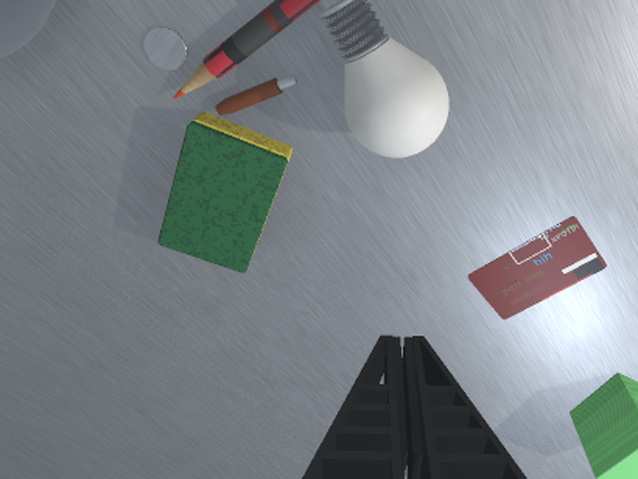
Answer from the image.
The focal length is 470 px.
what is distance of the coin at pixel (165, 48) to the camera
Answer in mm.
Answer:
269
Let me know the depth of the bulb at pixel (385, 84). Answer in mm.
Answer:
217
Depth estimate for the cube at pixel (637, 437), please. Answer in mm.
Answer:
334
delta depth the sponge at pixel (223, 192) vs the marker at pixel (290, 6)? Answer in mm.
Answer:
54
If you stretched a string from the cube at pixel (637, 437) straight to the coin at pixel (165, 48), how long would it be? Answer in mm.
Answer:
417
Estimate the distance between the camera and the plug at pixel (254, 95). Answer in mm.
Answer:
270
From the camera, how far is the card at pixel (539, 268)? Answer in mm.
Answer:
322
From this vantage point, how far off is pixel (241, 108)? Answer in mm.
Answer:
276
